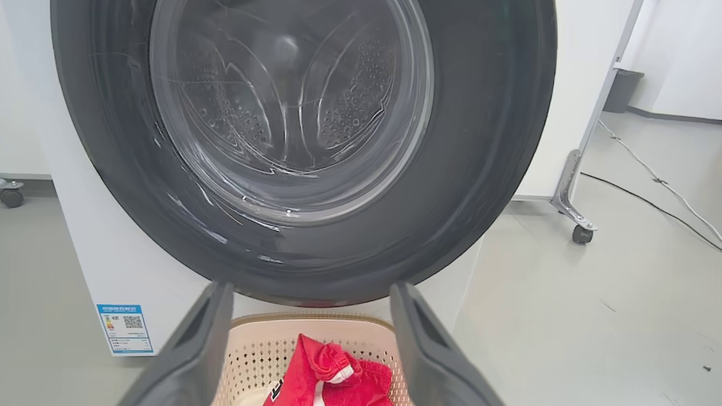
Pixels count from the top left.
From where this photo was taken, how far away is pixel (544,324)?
Roughly 0.857 m from the viewpoint.
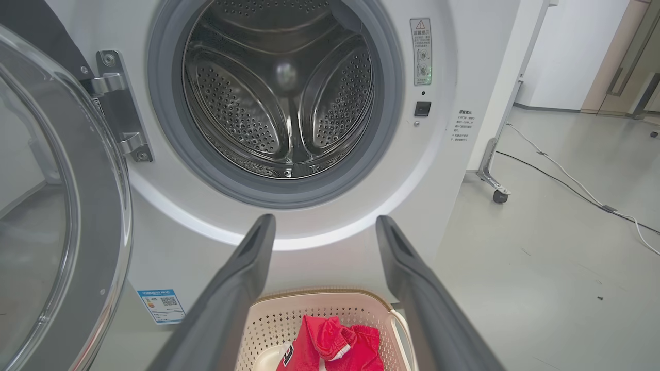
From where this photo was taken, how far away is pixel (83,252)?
Roughly 0.228 m from the viewpoint.
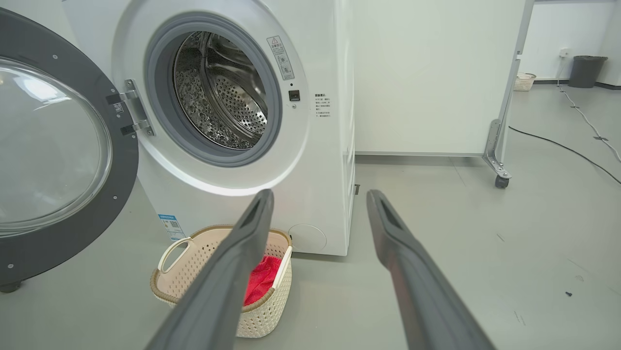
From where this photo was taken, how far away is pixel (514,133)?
Roughly 1.378 m from the viewpoint.
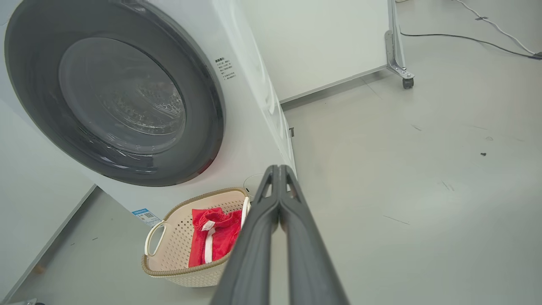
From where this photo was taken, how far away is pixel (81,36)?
Roughly 0.388 m from the viewpoint.
